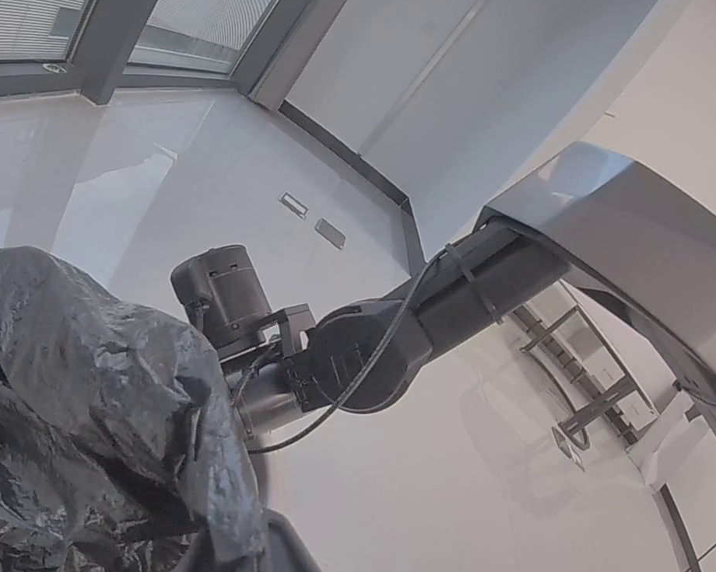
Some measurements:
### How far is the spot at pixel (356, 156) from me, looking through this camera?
The z-distance from the camera to the spot at pixel (356, 156) is 2.6 meters.

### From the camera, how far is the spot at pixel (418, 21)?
The spot at pixel (418, 21) appears at a camera distance of 2.3 meters.

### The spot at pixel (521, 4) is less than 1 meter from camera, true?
no

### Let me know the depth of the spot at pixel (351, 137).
The distance between the lens and the spot at pixel (351, 137) is 2.6 meters.

